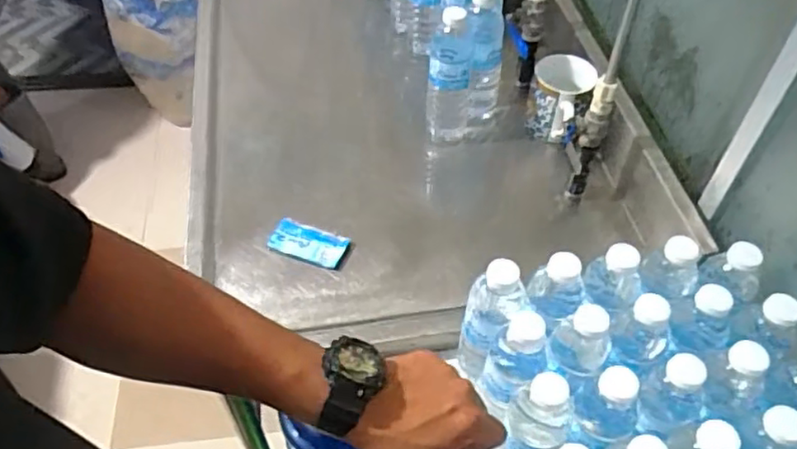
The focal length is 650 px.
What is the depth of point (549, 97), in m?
0.927
